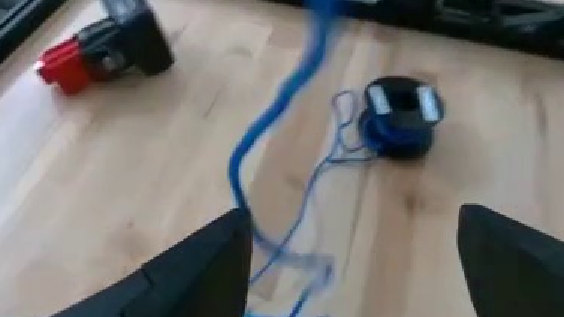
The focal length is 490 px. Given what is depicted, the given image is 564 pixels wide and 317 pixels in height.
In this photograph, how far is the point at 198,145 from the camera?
406 millimetres

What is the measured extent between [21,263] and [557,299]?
0.351 meters

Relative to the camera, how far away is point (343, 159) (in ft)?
1.306

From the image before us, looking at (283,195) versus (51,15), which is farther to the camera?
(51,15)

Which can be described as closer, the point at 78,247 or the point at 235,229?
the point at 235,229

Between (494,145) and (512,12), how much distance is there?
0.620 ft

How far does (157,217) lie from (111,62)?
0.153m

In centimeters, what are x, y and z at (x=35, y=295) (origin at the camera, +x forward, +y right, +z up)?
(32.6, -16.1, -8.9)

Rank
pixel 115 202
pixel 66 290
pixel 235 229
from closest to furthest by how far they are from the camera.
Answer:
pixel 235 229, pixel 66 290, pixel 115 202

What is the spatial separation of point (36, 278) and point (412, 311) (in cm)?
25.1

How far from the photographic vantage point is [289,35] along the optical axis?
0.498 meters

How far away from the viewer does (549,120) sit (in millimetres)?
428

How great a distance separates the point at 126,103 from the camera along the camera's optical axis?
0.435m

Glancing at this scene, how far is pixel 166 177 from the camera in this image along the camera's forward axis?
1.267 feet

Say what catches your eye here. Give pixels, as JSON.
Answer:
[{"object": "thin blue wire", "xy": [249, 144]}]

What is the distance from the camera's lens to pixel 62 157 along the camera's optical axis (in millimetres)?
397

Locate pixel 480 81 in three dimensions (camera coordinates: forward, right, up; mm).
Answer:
(459, 193, 75)

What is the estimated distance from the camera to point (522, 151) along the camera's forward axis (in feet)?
1.324
